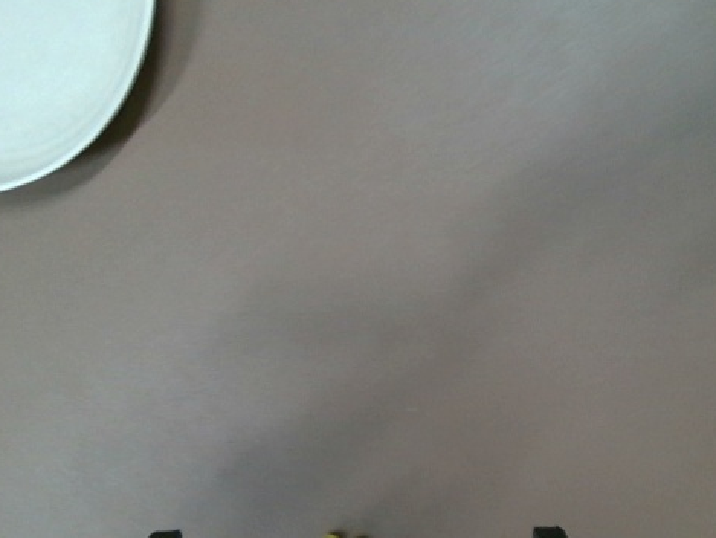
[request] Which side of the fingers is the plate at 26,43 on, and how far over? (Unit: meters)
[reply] Left: 0.163 m.
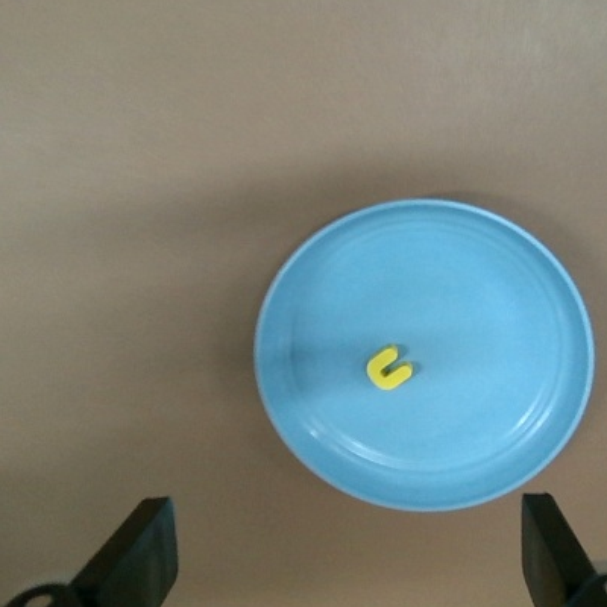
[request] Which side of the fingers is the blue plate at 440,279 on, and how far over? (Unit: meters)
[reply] Right: 0.043 m.
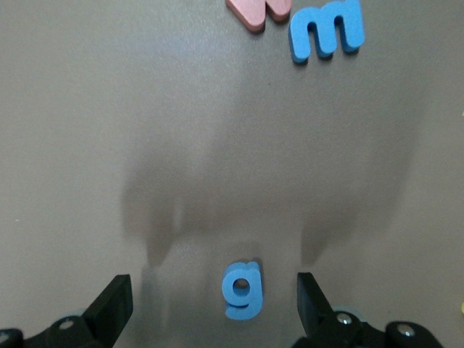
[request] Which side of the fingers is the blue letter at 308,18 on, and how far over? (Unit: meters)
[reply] Right: 0.049 m.
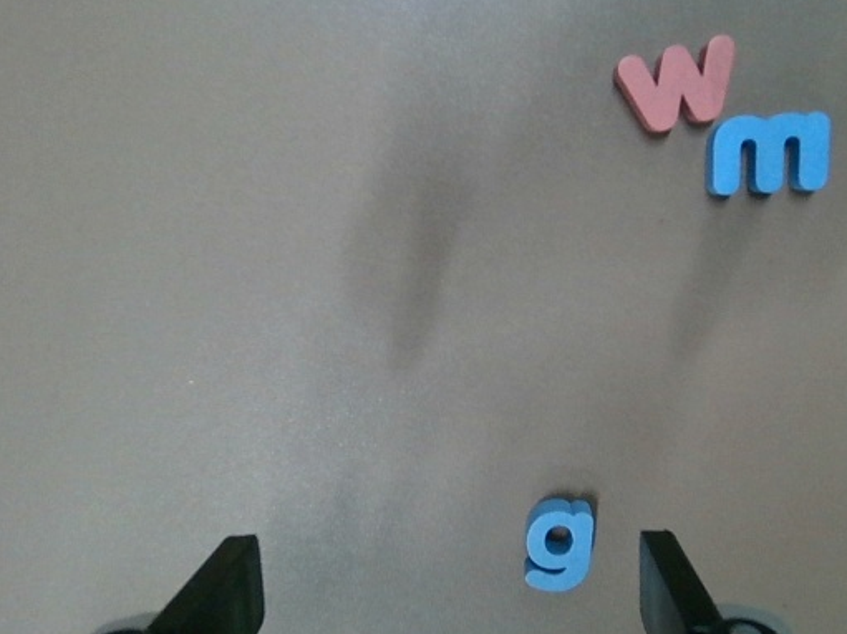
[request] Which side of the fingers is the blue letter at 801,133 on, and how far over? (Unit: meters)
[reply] Right: 0.107 m.
